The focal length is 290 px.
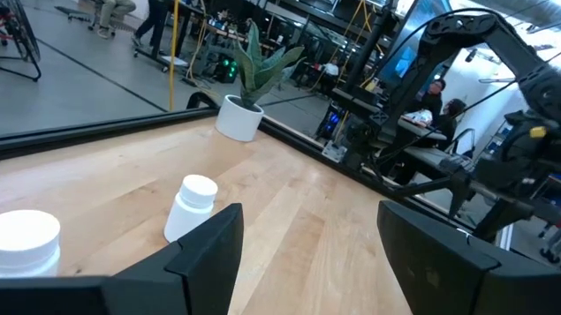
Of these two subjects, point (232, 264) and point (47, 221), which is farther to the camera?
point (47, 221)

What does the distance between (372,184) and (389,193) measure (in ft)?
0.157

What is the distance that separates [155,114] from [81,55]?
3.734 metres

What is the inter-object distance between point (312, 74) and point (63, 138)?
515.7 cm

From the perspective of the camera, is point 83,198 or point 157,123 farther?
point 157,123

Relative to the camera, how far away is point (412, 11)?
1.138 meters

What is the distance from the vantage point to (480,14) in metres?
0.551

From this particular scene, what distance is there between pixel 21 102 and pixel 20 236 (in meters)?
2.548

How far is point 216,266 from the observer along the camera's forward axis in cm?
7.6

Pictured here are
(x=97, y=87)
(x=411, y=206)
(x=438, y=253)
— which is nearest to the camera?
(x=438, y=253)

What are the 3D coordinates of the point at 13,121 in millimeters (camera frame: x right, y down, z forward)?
(-1694, -230, 1812)

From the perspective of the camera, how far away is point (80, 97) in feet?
8.057

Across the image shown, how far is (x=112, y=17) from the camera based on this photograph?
4557 millimetres

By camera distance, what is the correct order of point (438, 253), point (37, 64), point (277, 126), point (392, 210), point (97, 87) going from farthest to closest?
point (97, 87)
point (37, 64)
point (277, 126)
point (392, 210)
point (438, 253)

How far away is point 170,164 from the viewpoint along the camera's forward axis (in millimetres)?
449

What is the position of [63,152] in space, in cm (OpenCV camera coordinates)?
(-28.2, -0.7, 36.9)

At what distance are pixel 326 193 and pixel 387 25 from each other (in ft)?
3.465

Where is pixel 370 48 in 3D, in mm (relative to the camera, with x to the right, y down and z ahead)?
(415, -500, 1315)

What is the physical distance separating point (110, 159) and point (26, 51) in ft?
9.409

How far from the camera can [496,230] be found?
2.138ft

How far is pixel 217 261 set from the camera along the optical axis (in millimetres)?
76

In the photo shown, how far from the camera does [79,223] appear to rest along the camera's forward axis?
28.2 centimetres

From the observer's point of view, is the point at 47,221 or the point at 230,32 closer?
the point at 47,221
